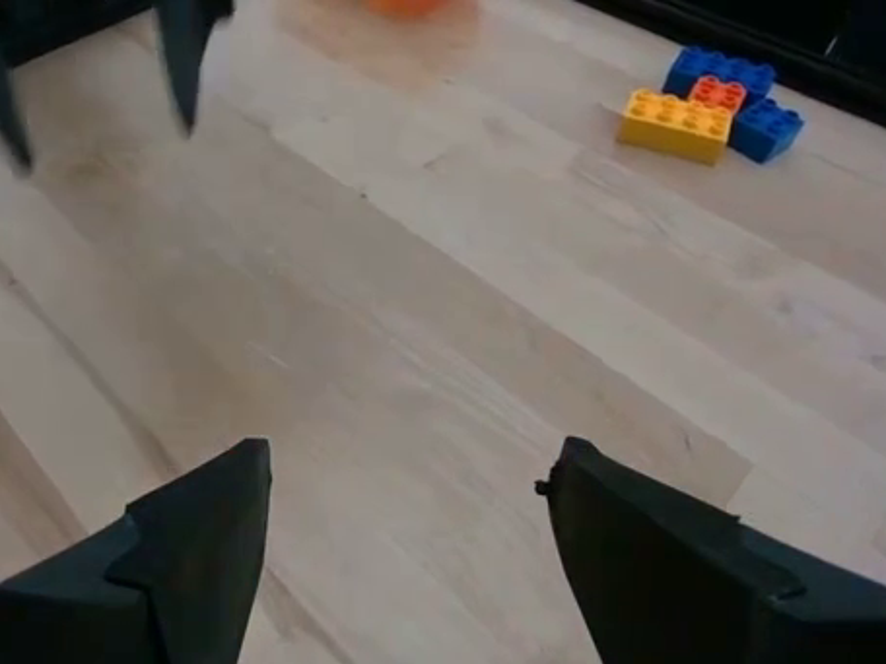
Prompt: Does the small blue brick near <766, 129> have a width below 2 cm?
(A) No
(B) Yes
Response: (A)

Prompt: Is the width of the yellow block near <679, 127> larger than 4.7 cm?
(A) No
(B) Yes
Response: (A)

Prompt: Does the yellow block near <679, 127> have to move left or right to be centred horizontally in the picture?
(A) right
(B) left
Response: (B)

